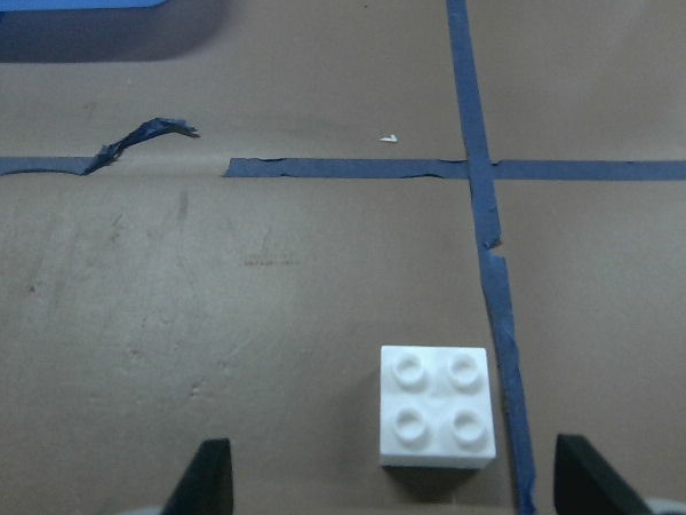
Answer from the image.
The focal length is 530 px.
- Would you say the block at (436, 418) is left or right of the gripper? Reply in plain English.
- In this image, the block at (436, 418) sits on the gripper's right.
